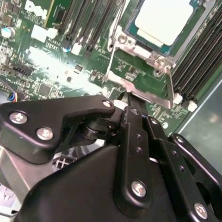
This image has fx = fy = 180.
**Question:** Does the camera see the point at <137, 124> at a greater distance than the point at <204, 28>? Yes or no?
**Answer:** no

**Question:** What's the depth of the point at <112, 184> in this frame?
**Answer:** around 2.7 inches

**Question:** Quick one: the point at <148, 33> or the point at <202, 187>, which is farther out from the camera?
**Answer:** the point at <148, 33>

